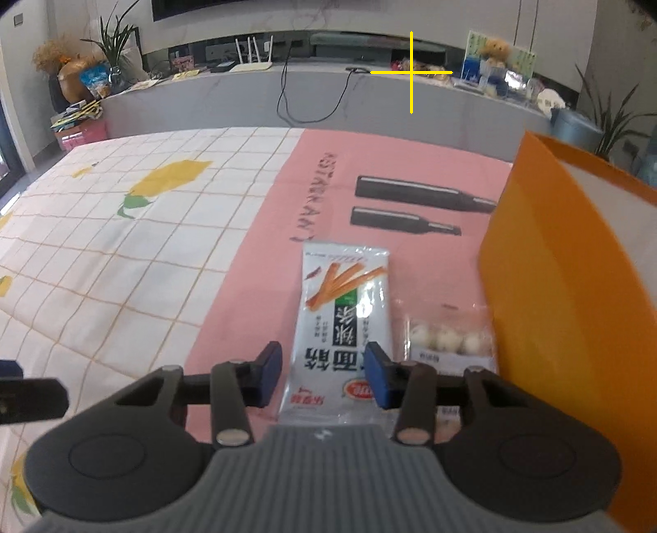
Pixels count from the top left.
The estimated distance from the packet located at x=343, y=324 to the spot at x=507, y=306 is 104 mm.
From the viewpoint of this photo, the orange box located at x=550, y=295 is 122 mm away.
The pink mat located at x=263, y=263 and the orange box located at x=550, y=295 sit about 185 mm from each other.
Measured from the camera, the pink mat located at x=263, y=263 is 219 mm away.
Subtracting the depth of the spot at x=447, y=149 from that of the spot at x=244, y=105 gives 929 mm.
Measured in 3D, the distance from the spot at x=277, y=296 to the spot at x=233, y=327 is 36 mm.
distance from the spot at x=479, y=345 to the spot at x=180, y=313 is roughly 191 mm
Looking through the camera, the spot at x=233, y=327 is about 182 mm away.
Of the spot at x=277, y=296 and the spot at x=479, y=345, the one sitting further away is the spot at x=277, y=296.
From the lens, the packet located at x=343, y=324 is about 176 mm away.
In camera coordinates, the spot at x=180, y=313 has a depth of 188 mm.
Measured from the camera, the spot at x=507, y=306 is 167 mm away.
